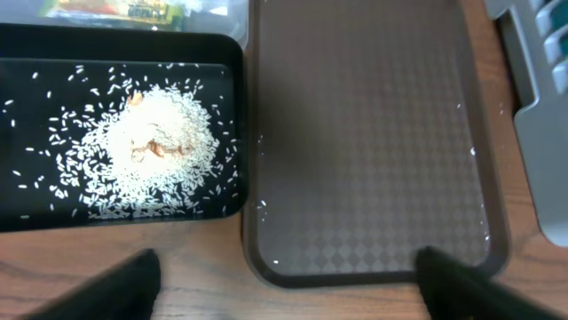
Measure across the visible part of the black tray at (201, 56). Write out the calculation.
Real span ≈ 18.6 cm
Edge pixels: (124, 30), (124, 222)
Span in the image = 222 - 30 = 192 px
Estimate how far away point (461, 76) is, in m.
0.388
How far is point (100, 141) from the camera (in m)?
0.283
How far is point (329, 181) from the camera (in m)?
0.316
